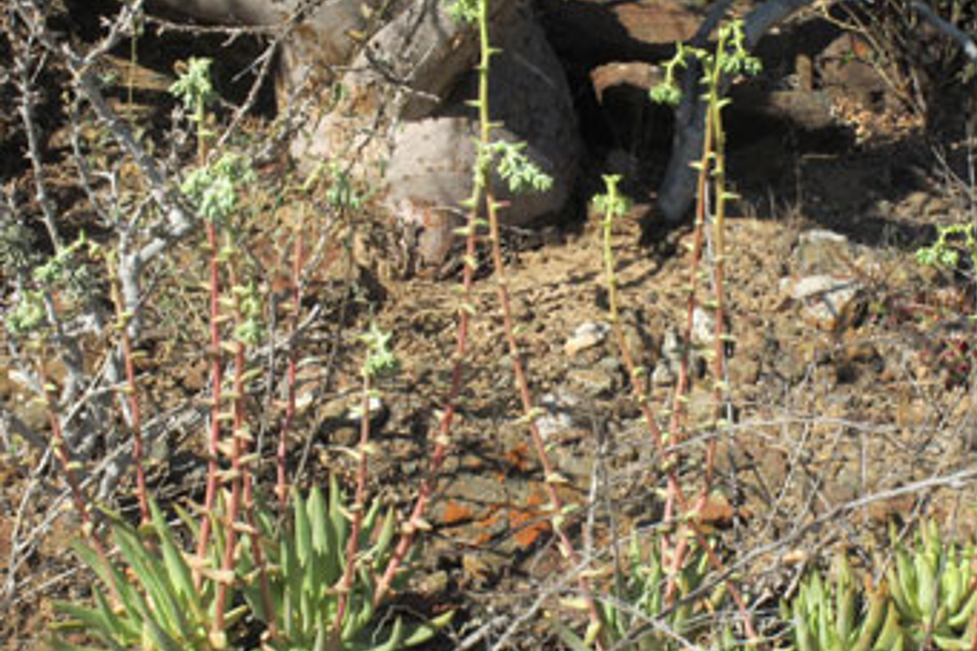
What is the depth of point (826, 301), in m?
4.926
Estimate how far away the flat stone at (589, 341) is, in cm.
469.5
